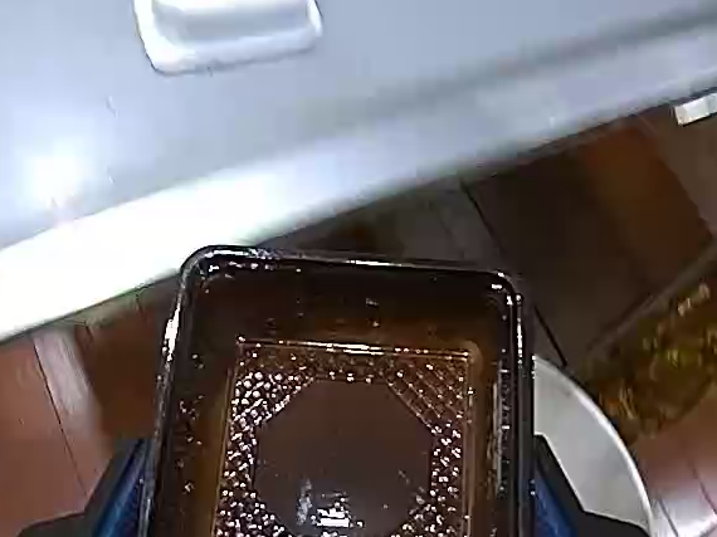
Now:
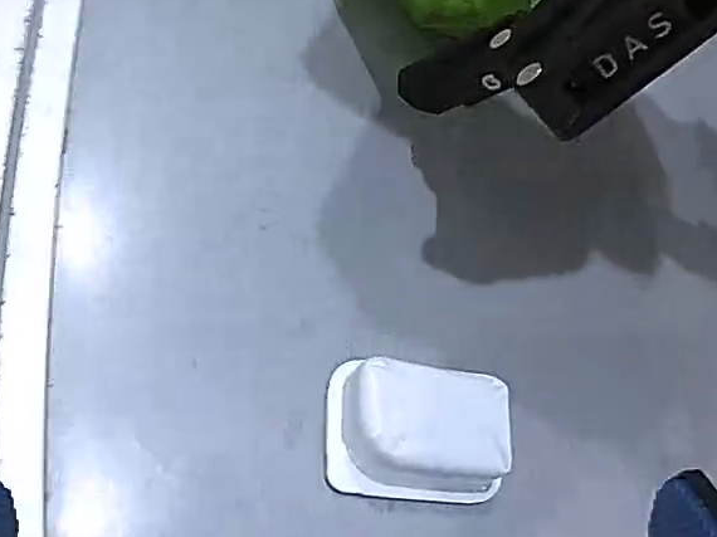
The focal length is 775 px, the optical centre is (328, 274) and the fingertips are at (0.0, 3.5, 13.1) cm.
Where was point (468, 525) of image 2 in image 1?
[305, 66]
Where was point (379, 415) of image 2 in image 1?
out of view
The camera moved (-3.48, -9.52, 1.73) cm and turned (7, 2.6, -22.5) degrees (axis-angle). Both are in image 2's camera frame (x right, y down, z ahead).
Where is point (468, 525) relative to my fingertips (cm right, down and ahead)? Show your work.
Same point in image 1: (305, 66)
Lens distortion: small
Corrected for the turn = (305, 66) rotated by (-7, -2.6, 22.5) degrees = (333, 163)
Shift in y = 163 - 525 = -362 px
Pixels from centre = 163 - 274 = -111 px
Depth = (focal length * move down - pixels from centre * move ahead) / shift = (775 * (-9.52) - (-111) * 1.73) / (-362) = (-7378 - (-192.03)) / (-362) = -7185.97 / (-362) = 19.9 cm
Right of the camera ~ 3.8 cm
Down from the camera ~ 6.8 cm
From the fingertips = (right, down, depth) - fingertips = (3.8, 6.8, 19.9) - (0.0, 3.5, 13.1) = (3.8, 3.3, 6.8) cm
If I closed now, would that point be between the fingertips? no
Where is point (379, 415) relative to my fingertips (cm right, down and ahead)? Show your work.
Same point in image 1: out of view, so can't triangulate
Depth ~ 17.7 cm
Right of the camera = (x - centre x) * depth / focal length = (379 - 328) * 17.7 / 775 = 1.2 cm
Down from the camera = (y - centre y) * depth / focal length = (415 - 274) * 17.7 / 775 = 3.2 cm
From the fingertips = (right, down, depth) - fingertips = (1.2, 3.2, 17.7) - (0.0, 3.5, 13.1) = (1.2, -0.3, 4.6) cm
If I closed now, would that point be between the fingertips? no
